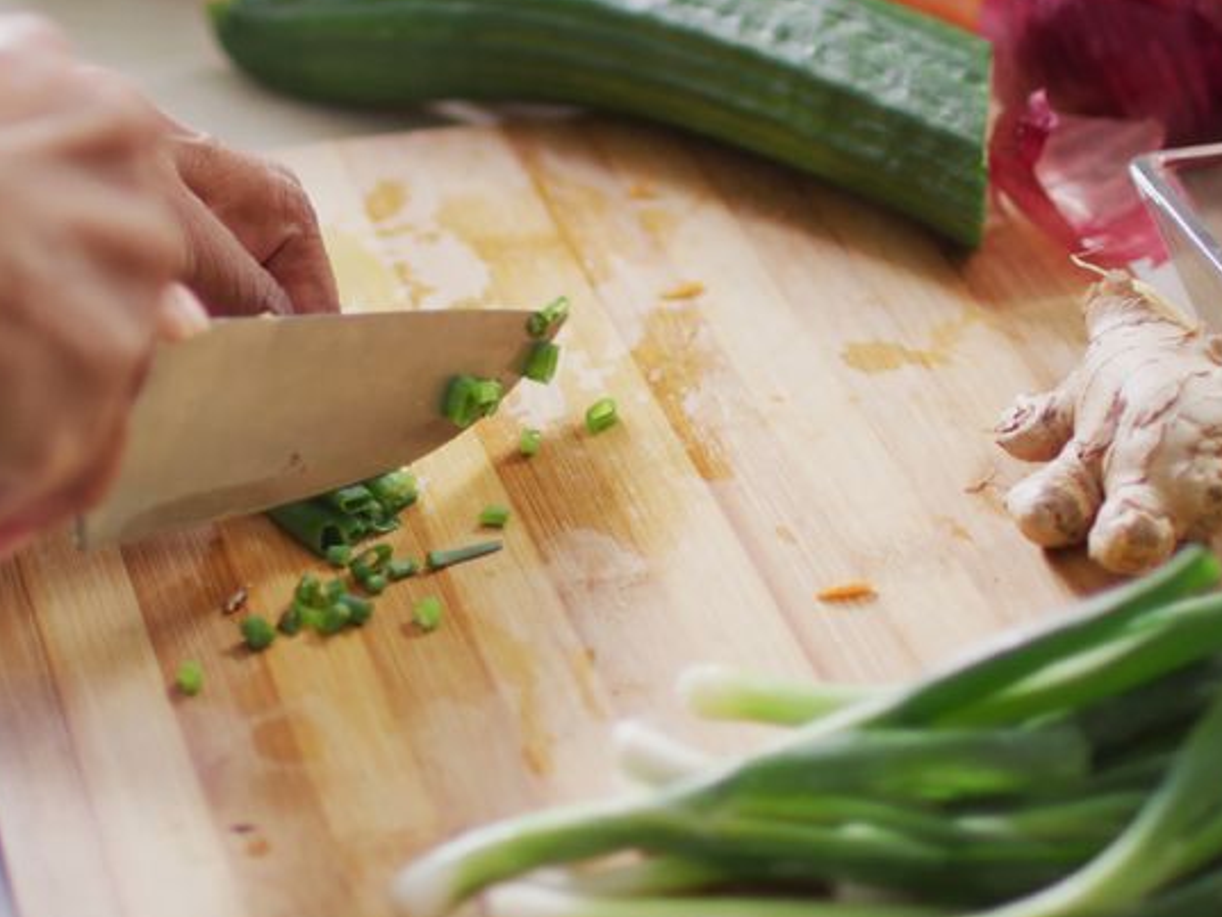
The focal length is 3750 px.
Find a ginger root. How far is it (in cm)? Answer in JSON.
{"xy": [1134, 438], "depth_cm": 96.4}
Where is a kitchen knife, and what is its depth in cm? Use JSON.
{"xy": [294, 408], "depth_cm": 96.2}
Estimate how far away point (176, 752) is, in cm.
91.6
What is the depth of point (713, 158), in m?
1.16
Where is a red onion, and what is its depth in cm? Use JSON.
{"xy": [1127, 37], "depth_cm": 112.9}
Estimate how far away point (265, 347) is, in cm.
94.1
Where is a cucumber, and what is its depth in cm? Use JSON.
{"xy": [636, 46], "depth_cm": 115.0}
